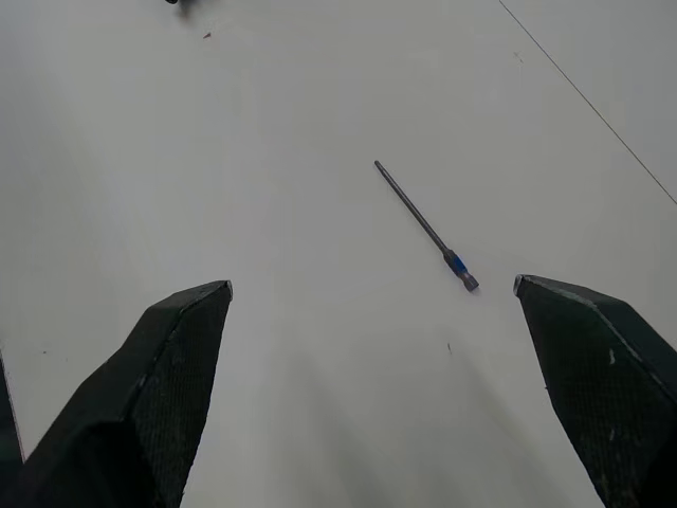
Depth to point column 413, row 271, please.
approximately 8.9 in
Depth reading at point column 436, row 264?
approximately 9.0 in
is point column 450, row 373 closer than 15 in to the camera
yes
